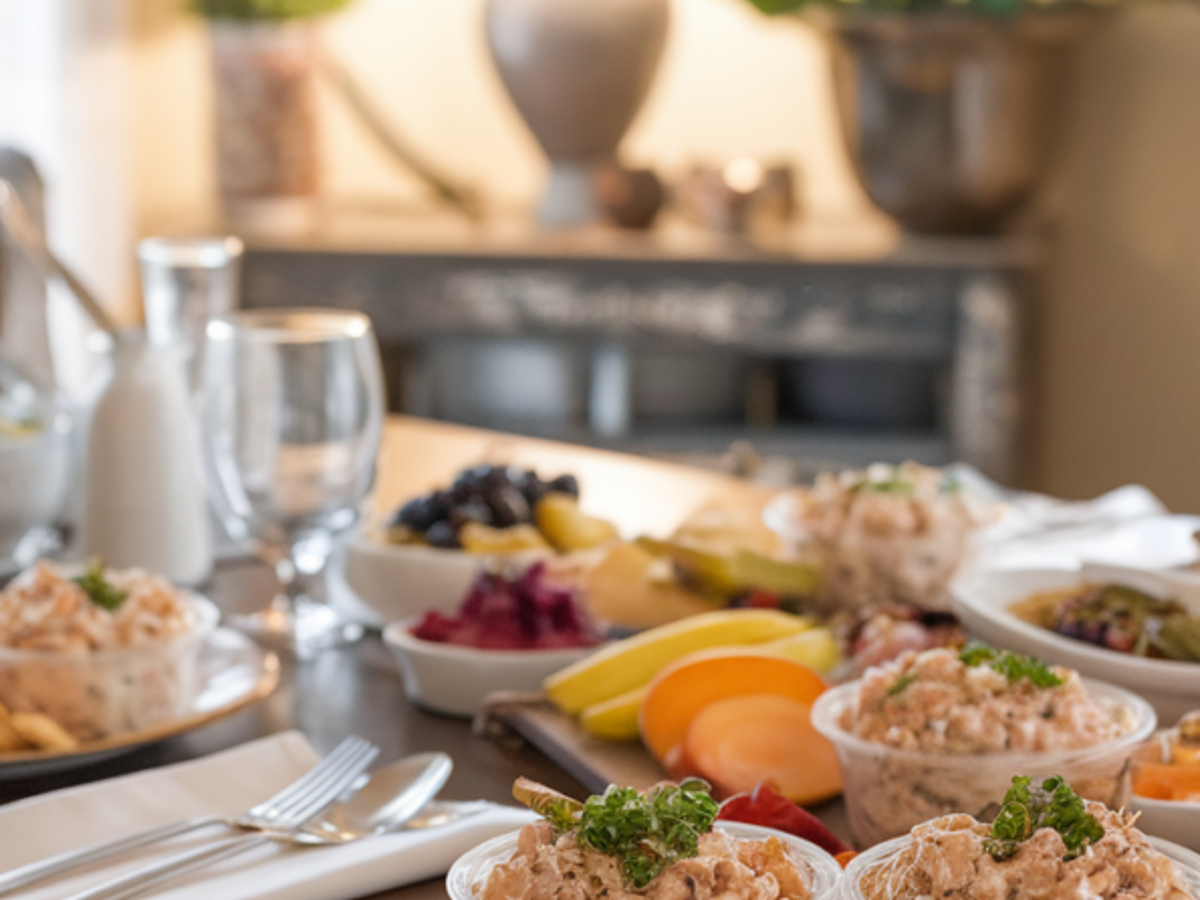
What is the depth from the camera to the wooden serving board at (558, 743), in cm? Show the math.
Edges: (483, 701), (653, 785)
True span across the view: about 10.9 cm
Span in the image = sqrt((653 - 483)^2 + (785 - 701)^2) = 190 px
Focal length: about 2020 px
Depth = focal length * true span / span in the image = 2020 * 10.9 / 190 = 115.9 cm
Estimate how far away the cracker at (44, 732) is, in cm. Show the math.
Edges: (13, 712), (71, 751)
True span across the view: about 3.8 cm
Span in the image = sqrt((71 - 13)^2 + (751 - 712)^2) = 70 px
Depth = focal length * true span / span in the image = 2020 * 3.8 / 70 = 109.7 cm
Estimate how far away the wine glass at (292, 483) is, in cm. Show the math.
Edges: (301, 310), (301, 657)
True span across the view: about 23.8 cm
Span in the image = 657 - 310 = 347 px
Depth = focal length * true span / span in the image = 2020 * 23.8 / 347 = 138.5 cm
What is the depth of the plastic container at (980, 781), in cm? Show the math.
Edges: (840, 768), (1155, 717)
True span across the view: about 15.0 cm
Span in the image = sqrt((1155 - 840)^2 + (768 - 717)^2) = 319 px
Depth = focal length * true span / span in the image = 2020 * 15.0 / 319 = 95.0 cm
